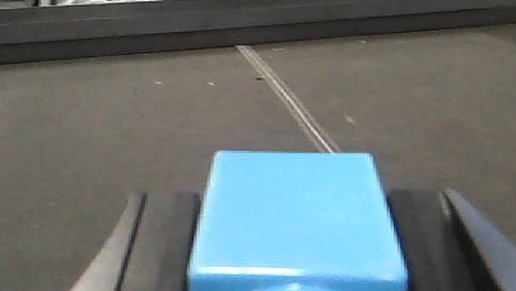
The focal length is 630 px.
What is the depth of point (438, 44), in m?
1.261
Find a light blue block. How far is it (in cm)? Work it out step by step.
Pixel: (298, 227)
Opposite edges: (189, 271), (408, 271)
Size in the image = 408 − 189 = 219 px
True size ≈ 3.0 cm
Distance = focal length × true size / size in the image = 630 × 3.0 / 219 = 8.6 cm
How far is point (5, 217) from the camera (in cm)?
69.2
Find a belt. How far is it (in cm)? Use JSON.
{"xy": [36, 137], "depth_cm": 87.2}
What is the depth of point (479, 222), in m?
0.105
